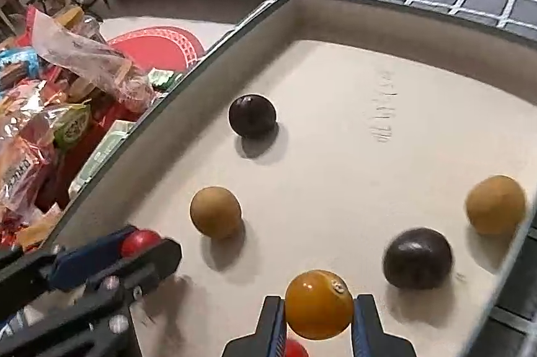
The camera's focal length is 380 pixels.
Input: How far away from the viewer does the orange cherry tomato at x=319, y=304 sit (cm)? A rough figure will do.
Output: 11 cm, roughly.
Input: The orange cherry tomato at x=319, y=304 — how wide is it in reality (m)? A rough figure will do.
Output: Close to 0.02 m.
